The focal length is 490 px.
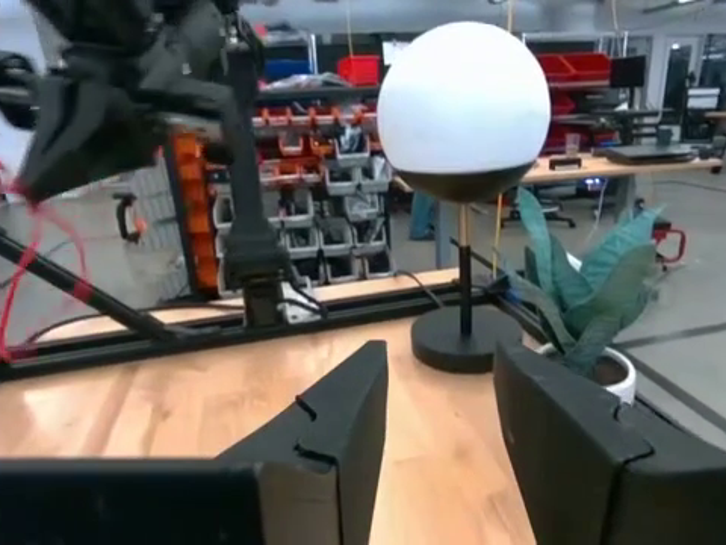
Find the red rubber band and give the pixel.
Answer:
[18, 288]

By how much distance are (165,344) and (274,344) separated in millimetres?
153

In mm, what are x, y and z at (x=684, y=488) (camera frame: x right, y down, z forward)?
(31, 21, 46)

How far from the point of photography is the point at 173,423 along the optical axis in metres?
0.56

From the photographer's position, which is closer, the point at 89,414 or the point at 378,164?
the point at 89,414

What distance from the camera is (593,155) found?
2.77m

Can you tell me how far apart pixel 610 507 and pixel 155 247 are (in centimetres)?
318.3

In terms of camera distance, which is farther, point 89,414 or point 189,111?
point 89,414

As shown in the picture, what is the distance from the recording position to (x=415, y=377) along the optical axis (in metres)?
0.60

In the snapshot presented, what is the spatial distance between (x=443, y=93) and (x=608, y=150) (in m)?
2.54

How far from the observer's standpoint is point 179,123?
1.053 feet

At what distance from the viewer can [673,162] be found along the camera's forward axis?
2.44 metres

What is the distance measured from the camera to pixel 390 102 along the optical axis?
53.9cm

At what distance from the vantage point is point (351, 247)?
2.43 meters

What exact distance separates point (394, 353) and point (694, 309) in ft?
8.32

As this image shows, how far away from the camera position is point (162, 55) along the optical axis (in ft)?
1.09

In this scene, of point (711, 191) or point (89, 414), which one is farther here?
point (711, 191)

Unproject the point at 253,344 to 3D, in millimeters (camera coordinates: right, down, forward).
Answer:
(-159, 105, 723)
